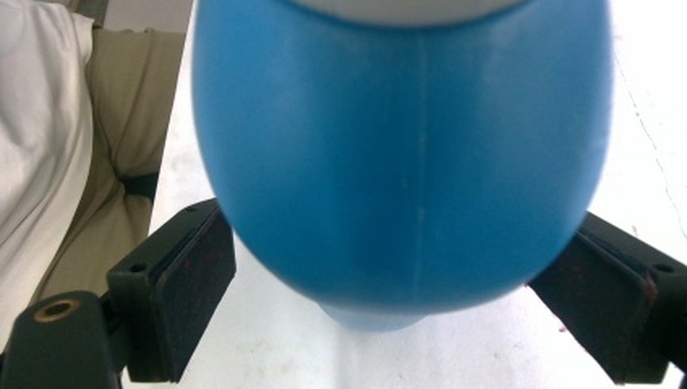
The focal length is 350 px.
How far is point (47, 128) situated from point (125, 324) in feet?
1.156

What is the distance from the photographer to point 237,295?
0.630 feet

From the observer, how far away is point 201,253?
0.259 ft

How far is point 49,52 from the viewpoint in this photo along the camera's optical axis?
33.3 centimetres

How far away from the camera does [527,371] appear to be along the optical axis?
17.2cm

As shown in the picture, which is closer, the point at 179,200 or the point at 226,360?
the point at 226,360

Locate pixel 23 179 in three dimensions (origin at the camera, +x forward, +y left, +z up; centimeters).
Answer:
(29.9, 27.3, 1.3)

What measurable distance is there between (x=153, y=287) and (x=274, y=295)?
0.439 ft

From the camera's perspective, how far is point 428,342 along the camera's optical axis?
0.586 feet

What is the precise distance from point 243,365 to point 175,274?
5.26 inches

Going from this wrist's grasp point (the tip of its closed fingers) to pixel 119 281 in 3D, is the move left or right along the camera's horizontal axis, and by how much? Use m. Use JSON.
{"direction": "left", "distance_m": 0.049}

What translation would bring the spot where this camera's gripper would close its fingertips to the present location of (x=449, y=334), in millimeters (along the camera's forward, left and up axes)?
(67, -45, -65)

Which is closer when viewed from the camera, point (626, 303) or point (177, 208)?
point (626, 303)

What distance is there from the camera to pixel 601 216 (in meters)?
0.197

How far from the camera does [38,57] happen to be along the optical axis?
1.065ft

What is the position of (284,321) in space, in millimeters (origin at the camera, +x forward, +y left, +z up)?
(186, 31, -68)

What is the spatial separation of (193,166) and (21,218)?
20.1cm

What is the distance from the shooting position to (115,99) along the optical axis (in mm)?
369

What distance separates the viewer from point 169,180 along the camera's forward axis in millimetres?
219

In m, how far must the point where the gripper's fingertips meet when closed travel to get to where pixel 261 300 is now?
0.107

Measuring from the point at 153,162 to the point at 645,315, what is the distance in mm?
435

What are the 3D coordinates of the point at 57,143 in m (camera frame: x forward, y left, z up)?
(0.325, 0.266, 0.047)

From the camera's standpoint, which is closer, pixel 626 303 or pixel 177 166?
pixel 626 303

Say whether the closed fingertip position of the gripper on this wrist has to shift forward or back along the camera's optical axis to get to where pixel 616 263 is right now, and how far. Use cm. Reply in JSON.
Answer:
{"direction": "back", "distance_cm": 4.6}

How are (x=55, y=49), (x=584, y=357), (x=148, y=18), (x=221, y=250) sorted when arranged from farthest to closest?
1. (x=148, y=18)
2. (x=55, y=49)
3. (x=584, y=357)
4. (x=221, y=250)

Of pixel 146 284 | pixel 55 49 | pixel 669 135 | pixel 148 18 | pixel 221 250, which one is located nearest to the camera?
pixel 146 284

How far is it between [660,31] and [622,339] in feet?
0.908
